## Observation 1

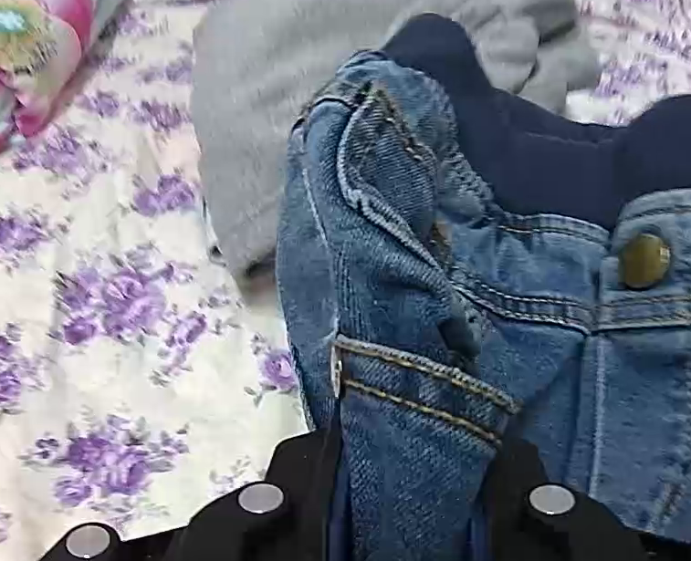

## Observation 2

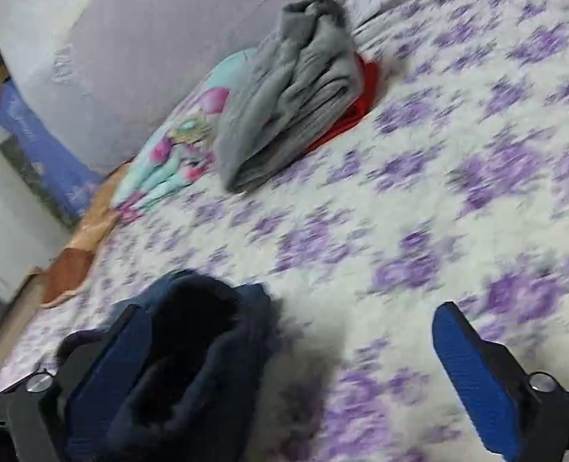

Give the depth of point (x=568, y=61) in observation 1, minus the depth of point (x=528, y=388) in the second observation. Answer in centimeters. 24.3 cm
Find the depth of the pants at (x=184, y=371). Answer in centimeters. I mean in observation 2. 17.5 cm
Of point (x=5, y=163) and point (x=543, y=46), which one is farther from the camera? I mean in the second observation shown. Point (x=5, y=163)
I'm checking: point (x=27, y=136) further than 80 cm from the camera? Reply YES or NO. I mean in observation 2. YES
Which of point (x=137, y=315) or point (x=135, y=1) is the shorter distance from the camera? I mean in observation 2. Point (x=137, y=315)
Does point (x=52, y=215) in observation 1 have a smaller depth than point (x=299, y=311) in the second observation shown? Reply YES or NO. NO
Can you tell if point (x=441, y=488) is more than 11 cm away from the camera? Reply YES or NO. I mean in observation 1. NO
